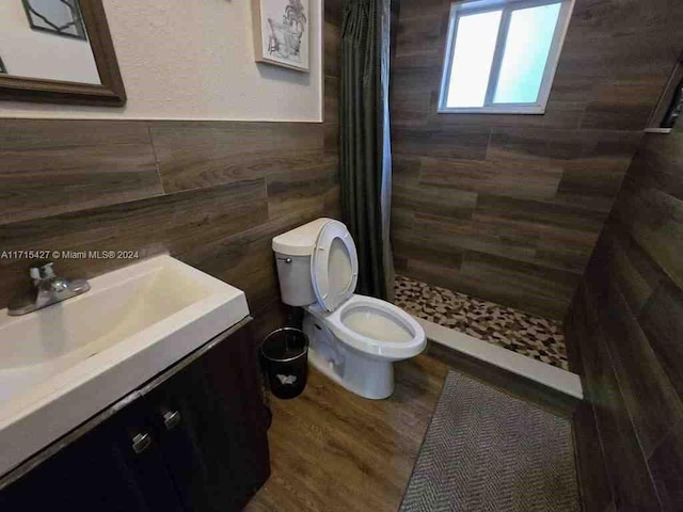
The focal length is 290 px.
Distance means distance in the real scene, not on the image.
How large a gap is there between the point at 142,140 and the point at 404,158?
1.76 meters

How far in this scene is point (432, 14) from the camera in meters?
1.77

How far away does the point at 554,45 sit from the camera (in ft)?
5.18

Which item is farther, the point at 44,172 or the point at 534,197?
the point at 534,197

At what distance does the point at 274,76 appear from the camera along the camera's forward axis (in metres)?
1.20

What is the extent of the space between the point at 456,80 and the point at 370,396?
2043mm

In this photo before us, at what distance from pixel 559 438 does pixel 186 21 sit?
223 cm

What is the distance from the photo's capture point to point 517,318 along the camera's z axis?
2.07m

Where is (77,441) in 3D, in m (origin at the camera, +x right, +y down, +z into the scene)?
(-0.48, 0.34, 0.52)

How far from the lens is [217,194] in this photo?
1.11m

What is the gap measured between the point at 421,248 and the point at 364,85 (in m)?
1.31

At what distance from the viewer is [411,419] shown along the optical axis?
1392 millimetres

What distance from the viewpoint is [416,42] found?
6.12ft

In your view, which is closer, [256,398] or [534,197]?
[256,398]

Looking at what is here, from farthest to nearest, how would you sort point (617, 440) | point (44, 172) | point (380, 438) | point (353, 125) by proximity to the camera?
point (353, 125) → point (380, 438) → point (617, 440) → point (44, 172)

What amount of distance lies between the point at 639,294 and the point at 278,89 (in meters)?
1.63

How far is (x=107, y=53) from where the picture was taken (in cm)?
75

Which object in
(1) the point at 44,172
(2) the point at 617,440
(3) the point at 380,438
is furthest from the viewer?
(3) the point at 380,438

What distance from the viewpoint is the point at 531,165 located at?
1.79 meters

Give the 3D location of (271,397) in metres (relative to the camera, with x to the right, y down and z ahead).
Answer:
(-0.36, 0.74, 1.49)

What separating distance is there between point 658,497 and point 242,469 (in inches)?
44.9

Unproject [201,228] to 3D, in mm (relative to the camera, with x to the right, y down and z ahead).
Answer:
(-535, -104, 1090)

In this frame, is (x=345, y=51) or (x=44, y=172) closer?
(x=44, y=172)
